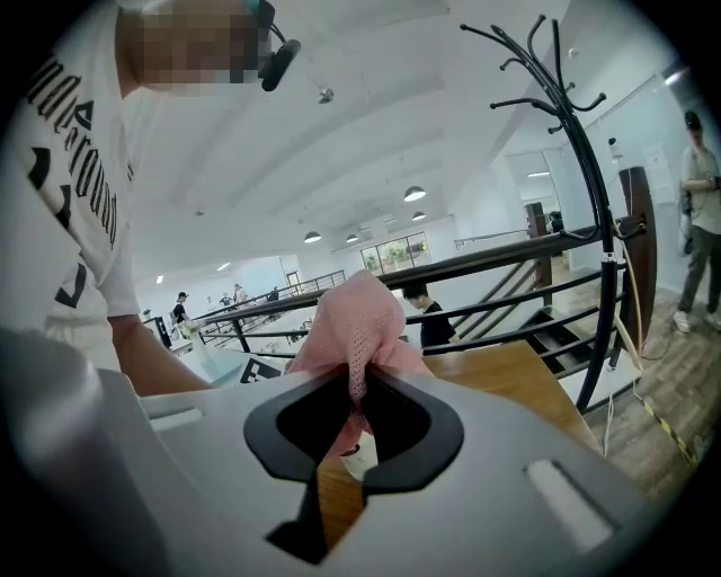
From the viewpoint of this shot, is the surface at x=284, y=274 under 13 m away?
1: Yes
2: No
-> 1
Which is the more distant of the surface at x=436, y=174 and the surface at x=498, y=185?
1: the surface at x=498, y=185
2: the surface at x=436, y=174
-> 2
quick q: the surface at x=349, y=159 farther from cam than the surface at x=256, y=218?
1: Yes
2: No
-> 2
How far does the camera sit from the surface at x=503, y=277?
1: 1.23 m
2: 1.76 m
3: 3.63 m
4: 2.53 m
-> 2
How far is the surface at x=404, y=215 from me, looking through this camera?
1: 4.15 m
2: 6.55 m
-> 2
